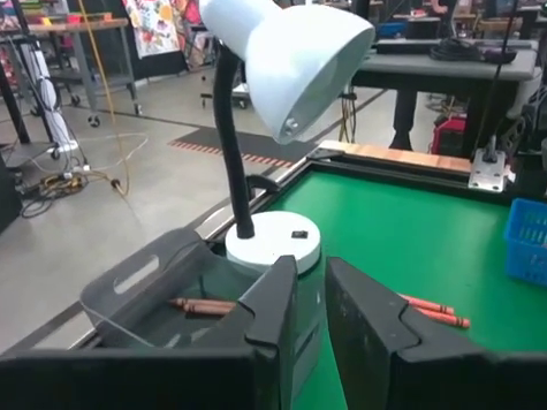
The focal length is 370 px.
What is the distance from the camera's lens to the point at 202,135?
352.3cm

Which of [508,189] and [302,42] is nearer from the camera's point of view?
[302,42]

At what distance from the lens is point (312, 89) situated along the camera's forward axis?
1.161 feet

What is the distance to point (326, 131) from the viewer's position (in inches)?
132.67

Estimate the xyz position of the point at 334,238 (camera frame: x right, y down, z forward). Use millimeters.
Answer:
(86, 48, 525)

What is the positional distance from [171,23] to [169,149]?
9.978 ft

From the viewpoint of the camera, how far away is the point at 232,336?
0.062 meters

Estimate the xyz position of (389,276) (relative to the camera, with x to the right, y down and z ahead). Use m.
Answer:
(0.141, 0.087, 0.448)

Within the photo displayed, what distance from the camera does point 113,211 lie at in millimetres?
2368

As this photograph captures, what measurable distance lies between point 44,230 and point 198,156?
1291 millimetres

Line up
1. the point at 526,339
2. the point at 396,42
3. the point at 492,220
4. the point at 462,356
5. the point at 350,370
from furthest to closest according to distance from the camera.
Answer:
the point at 396,42 → the point at 492,220 → the point at 526,339 → the point at 350,370 → the point at 462,356

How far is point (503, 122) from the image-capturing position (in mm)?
775

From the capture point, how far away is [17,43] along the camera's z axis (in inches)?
105.23

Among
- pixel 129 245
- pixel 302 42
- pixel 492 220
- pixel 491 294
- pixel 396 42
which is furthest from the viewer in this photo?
pixel 129 245

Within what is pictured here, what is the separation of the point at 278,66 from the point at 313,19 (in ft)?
0.157

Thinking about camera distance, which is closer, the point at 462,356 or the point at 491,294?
the point at 462,356

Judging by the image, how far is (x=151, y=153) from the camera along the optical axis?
3.213 meters

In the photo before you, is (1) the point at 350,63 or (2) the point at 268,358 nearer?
(2) the point at 268,358

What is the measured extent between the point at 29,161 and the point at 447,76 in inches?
121.30

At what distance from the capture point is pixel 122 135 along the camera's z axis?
3623mm

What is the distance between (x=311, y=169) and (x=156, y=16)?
537.5 centimetres

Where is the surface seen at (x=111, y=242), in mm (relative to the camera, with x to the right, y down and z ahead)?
(-899, 207, 2068)

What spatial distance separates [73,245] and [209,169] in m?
1.114
